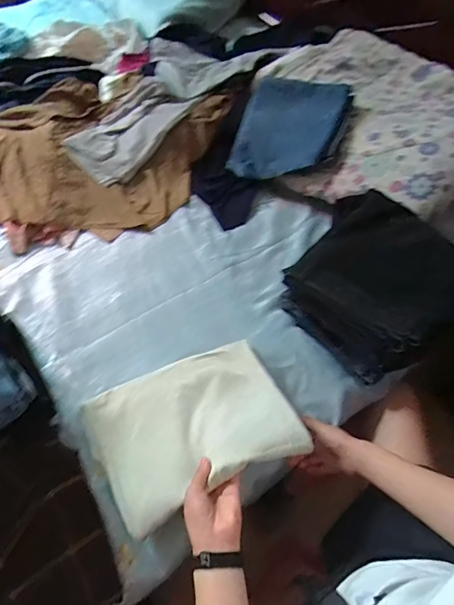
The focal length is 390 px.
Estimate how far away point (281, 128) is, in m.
0.849
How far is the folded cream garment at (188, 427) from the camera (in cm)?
57.9
